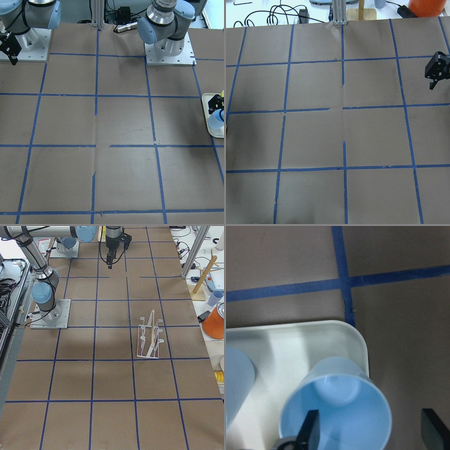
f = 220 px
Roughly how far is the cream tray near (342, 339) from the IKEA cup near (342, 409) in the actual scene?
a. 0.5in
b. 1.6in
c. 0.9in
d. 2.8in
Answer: d. 2.8in
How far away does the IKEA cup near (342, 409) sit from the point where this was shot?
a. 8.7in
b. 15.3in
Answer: a. 8.7in
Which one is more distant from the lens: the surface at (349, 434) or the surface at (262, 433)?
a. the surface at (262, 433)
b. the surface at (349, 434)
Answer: a. the surface at (262, 433)
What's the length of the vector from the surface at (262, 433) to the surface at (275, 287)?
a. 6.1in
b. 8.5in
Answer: a. 6.1in
